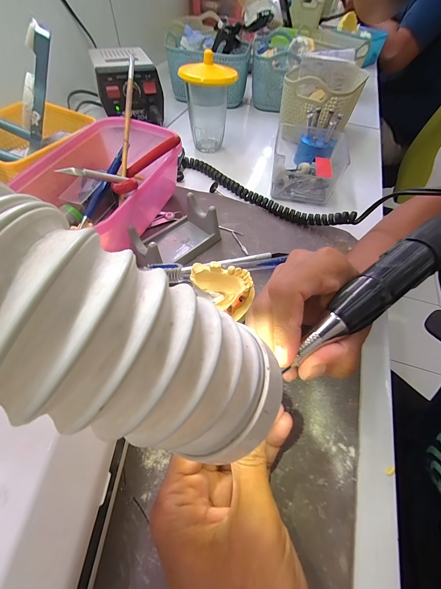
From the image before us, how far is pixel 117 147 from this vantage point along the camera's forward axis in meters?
0.36

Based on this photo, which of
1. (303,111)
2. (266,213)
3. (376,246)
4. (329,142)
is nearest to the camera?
(376,246)

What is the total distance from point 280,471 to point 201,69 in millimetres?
492

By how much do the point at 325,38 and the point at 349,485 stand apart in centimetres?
85.6

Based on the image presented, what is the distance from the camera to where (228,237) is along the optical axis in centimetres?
31.4

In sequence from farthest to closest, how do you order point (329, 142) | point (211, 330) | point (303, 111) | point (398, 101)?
point (398, 101) → point (303, 111) → point (329, 142) → point (211, 330)

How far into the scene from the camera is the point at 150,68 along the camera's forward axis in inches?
17.05

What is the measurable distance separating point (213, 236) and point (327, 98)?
30.7 centimetres

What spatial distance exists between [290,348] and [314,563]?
0.14m

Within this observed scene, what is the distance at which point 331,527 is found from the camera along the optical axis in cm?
14.7

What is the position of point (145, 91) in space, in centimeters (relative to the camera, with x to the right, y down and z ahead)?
(-12.6, -34.0, 45.1)

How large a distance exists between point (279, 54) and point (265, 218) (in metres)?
0.39

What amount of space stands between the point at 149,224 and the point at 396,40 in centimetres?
105.2

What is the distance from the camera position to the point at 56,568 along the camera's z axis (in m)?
0.10

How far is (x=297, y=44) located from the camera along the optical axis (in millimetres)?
492

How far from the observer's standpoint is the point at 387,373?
205 mm

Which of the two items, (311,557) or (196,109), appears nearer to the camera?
(311,557)

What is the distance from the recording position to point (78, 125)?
360 millimetres

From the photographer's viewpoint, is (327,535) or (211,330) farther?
(327,535)

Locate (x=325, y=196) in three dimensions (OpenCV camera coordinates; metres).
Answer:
(0.152, -0.138, 0.362)

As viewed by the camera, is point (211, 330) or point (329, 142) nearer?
point (211, 330)

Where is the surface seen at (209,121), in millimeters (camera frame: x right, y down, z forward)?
(-17, -274, 420)

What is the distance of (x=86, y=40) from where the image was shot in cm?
50.4
